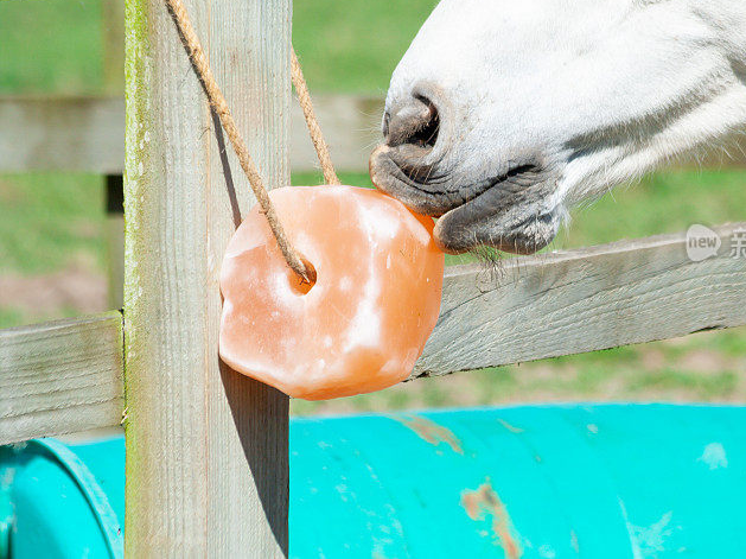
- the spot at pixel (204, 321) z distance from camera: 1078 mm
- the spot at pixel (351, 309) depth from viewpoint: 1038 mm
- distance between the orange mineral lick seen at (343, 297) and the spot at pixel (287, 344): 48 mm
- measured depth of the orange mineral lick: 1040 mm
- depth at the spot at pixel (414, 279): 1068 mm
